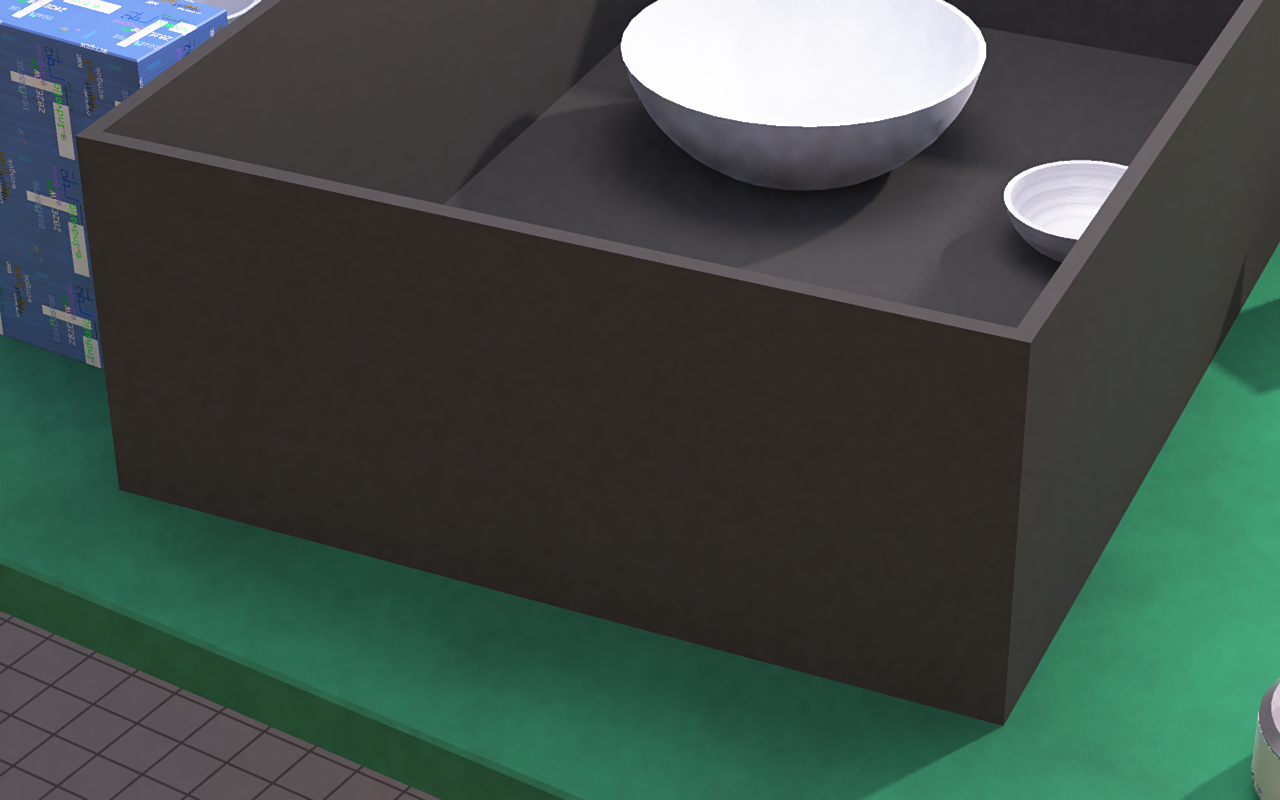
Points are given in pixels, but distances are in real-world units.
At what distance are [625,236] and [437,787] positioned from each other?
0.400m

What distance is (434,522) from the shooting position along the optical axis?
1.191 m

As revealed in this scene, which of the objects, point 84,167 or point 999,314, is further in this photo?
point 999,314

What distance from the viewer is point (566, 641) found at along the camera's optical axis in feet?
3.821

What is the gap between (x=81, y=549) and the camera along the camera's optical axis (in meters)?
1.223

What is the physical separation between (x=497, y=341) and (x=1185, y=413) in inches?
13.66

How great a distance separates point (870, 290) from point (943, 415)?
0.343 metres

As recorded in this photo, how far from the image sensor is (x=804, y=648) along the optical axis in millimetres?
1140

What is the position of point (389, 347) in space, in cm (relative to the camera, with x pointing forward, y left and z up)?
(115.5, 9.9, 2.1)

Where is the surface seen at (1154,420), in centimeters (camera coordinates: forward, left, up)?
(125.3, -22.0, -0.9)

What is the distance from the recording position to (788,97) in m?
1.557

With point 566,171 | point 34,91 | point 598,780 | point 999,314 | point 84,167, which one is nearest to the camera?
point 598,780

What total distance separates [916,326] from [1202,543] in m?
0.237

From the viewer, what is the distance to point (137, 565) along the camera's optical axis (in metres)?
1.212

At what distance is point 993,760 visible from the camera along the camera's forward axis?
1.099 m

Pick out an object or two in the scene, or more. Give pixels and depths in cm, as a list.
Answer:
- bowl [803, 83]: 156.0 cm

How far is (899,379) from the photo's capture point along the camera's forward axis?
1.058 meters

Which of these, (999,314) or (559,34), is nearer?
(999,314)
